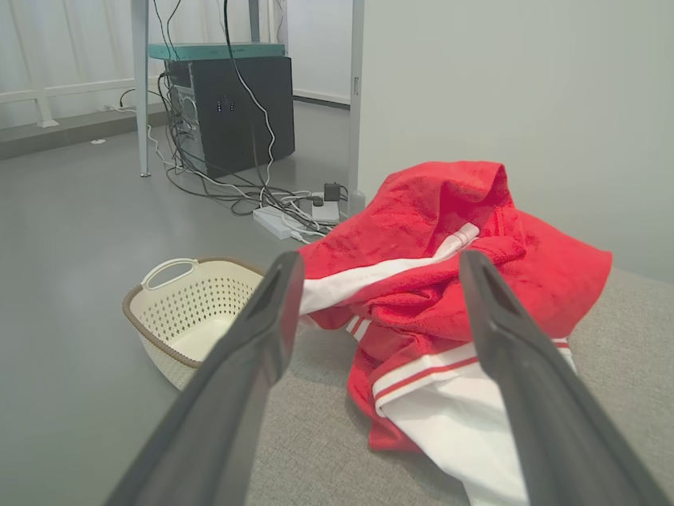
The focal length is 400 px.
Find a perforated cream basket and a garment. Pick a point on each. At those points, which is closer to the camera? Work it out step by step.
Perforated cream basket: at (170, 306), depth ≈ 78.0 cm
Garment: at (380, 266), depth ≈ 26.3 cm
Comparison: 26.3 < 78.0
Closer: garment
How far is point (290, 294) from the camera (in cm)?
9.2
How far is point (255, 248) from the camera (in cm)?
117.3
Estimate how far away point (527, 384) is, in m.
0.069
